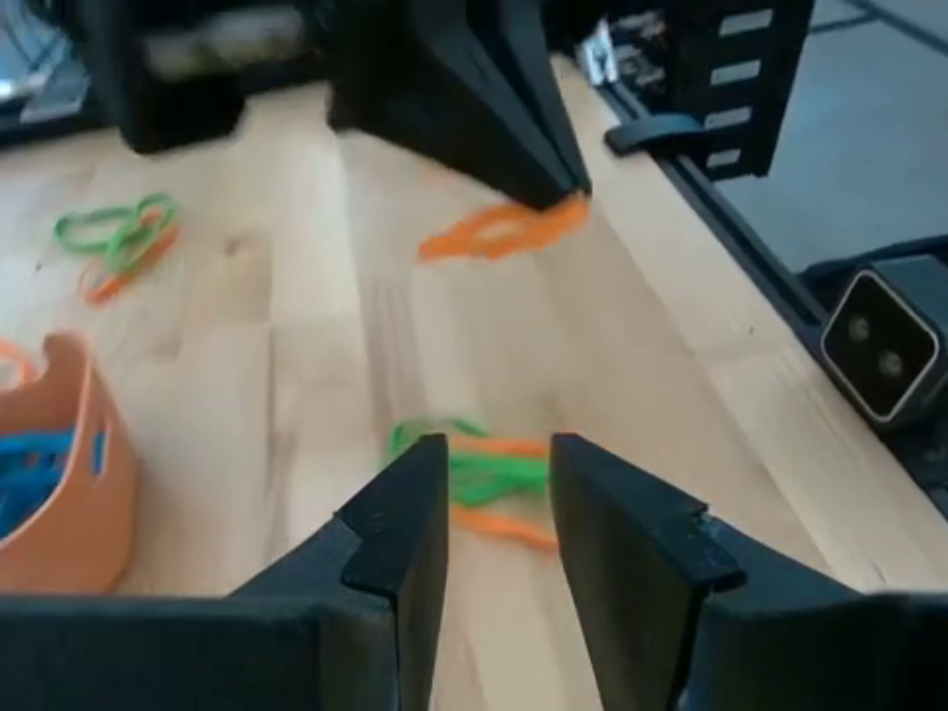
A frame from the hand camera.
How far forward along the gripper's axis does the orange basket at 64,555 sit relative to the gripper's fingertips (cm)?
7.4 centimetres

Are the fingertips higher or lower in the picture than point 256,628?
higher

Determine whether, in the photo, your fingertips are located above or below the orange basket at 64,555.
above

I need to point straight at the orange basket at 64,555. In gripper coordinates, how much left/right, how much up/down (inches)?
5.2 inches left, then 2.9 inches down

